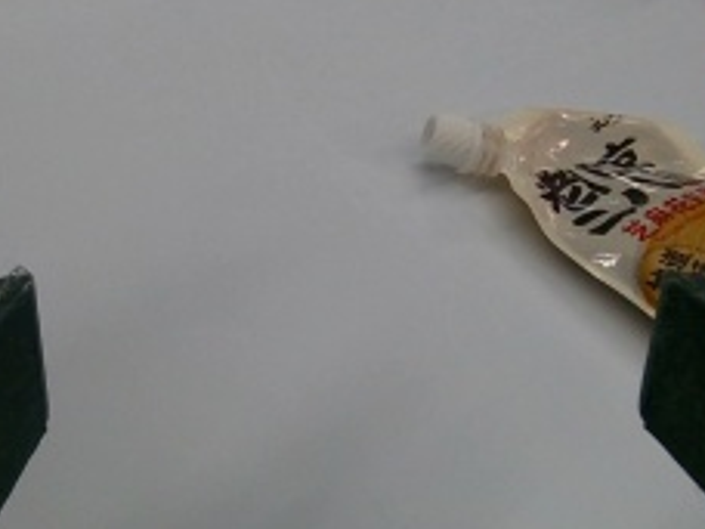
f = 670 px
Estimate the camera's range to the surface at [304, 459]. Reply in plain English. Maybe 17.2 centimetres.
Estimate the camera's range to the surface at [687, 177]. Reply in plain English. Maybe 25.9 centimetres.
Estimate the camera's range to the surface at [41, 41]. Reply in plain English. Maybe 29.3 centimetres.
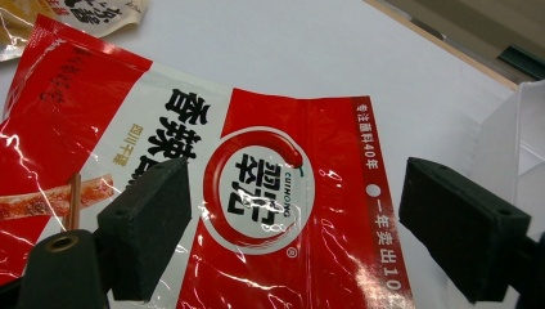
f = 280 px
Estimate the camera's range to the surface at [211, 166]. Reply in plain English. Maybe 16.0 centimetres.
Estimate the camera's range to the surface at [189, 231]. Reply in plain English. Maybe 13.4 centimetres.
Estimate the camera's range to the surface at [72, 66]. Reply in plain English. Maybe 15.1 centimetres.
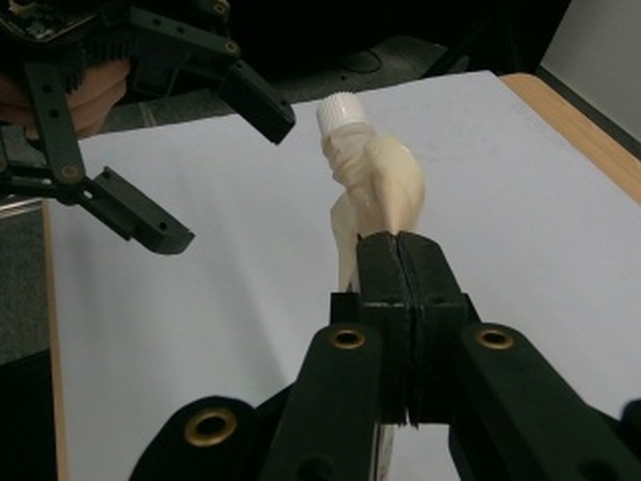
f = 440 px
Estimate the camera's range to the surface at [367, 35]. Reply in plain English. Maybe 159.5 centimetres.
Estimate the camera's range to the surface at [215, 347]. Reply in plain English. Maybe 30.1 centimetres.
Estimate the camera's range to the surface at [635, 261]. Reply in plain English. Maybe 35.2 centimetres.
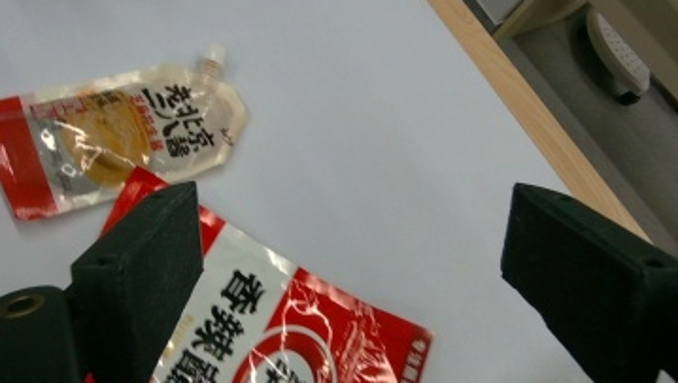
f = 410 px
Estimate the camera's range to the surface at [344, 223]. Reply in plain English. Maybe 31.3 centimetres.
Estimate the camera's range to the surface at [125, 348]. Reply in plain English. Maybe 6.5 centimetres.
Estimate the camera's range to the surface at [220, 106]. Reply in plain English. Maybe 30.4 centimetres.
